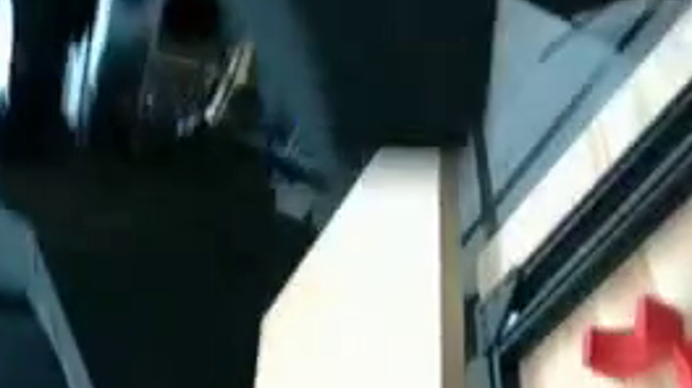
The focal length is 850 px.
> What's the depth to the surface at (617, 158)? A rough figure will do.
28 in or so.
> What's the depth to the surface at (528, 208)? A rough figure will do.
33 in or so.
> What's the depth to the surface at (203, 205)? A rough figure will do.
6 in or so.
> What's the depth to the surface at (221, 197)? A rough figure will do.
6 in or so.
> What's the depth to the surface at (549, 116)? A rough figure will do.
119 in or so.
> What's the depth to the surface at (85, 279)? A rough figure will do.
5 in or so.
